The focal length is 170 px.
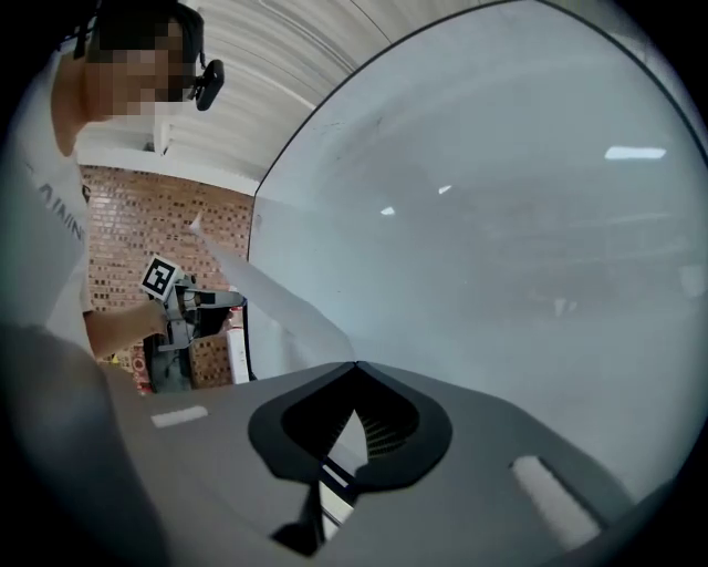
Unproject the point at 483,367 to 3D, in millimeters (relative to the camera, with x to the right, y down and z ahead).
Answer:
(108, 73, 112)

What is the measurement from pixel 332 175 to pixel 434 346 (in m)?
0.302

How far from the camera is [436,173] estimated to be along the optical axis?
0.478 feet

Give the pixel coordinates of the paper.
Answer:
(261,294)

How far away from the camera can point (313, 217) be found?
30.0cm

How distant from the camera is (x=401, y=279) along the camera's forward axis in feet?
0.568

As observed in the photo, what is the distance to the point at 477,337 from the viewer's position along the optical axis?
0.119 metres

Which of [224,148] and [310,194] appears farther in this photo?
[224,148]

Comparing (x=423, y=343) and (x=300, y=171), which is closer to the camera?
(x=423, y=343)

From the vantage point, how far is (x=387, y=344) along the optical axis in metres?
0.180

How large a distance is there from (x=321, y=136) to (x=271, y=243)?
0.315m

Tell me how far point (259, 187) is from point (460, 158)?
0.827m

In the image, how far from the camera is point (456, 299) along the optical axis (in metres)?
0.134

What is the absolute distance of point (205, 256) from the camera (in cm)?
133.6

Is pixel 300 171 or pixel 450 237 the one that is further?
pixel 300 171

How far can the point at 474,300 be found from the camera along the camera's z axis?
0.123 m

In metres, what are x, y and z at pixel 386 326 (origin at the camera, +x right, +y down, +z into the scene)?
(0.035, 0.051, 0.183)

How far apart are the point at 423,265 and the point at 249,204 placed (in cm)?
220.6
